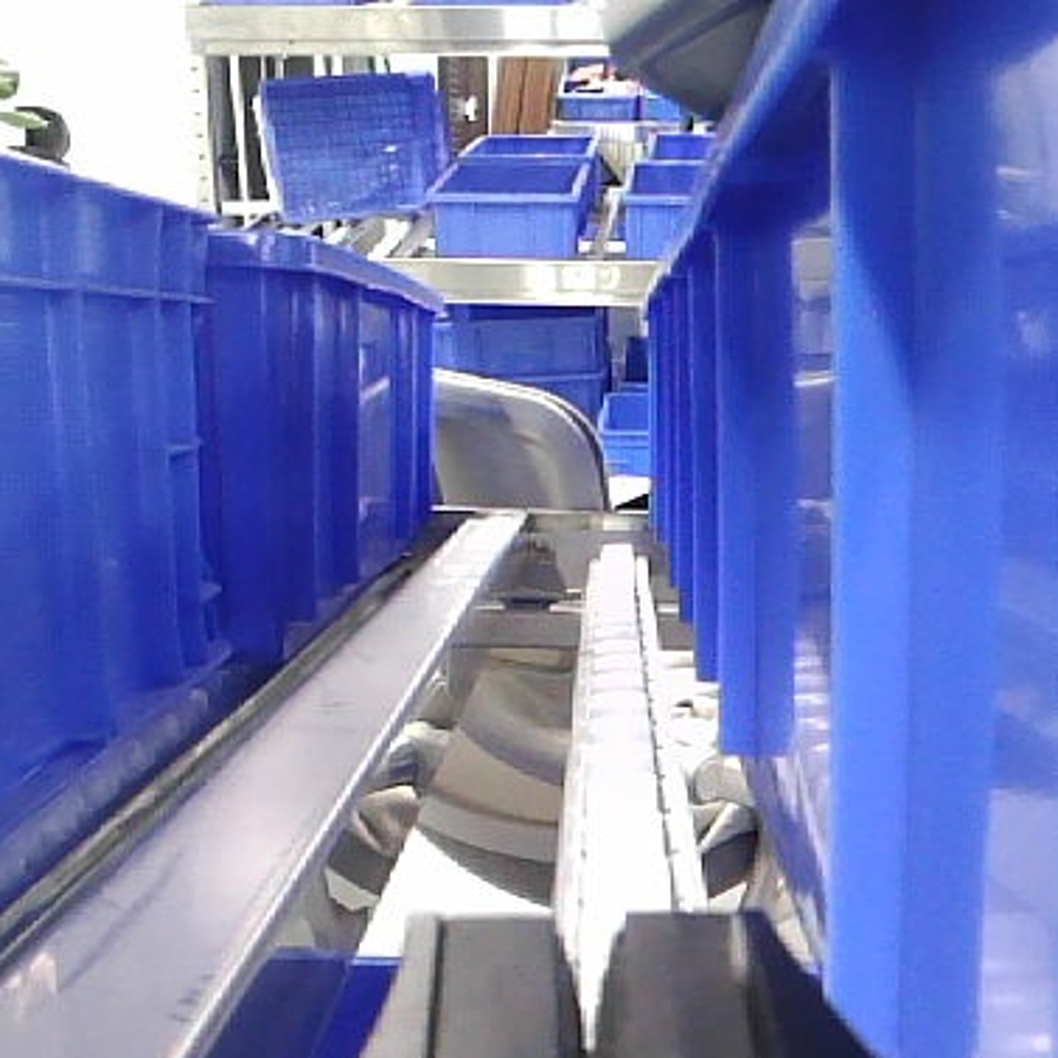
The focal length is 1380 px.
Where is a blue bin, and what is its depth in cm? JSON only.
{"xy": [315, 343], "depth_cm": 60.5}
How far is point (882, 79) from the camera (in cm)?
19.2
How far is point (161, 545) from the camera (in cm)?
43.6
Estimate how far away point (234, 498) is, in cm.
54.4
